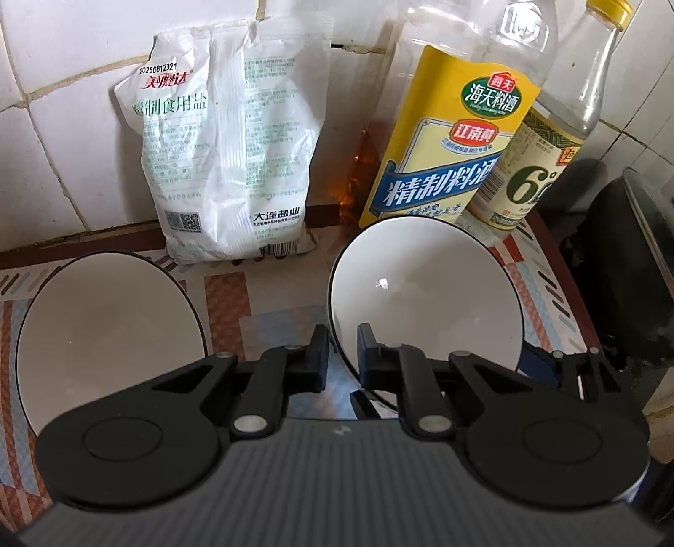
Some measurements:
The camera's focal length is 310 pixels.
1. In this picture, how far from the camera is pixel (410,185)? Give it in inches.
6.6
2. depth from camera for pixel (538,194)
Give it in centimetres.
20.3
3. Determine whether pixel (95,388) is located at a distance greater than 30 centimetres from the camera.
no
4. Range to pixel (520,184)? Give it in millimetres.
200
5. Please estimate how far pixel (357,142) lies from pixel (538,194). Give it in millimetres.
143
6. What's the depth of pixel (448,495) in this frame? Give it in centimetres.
4.0
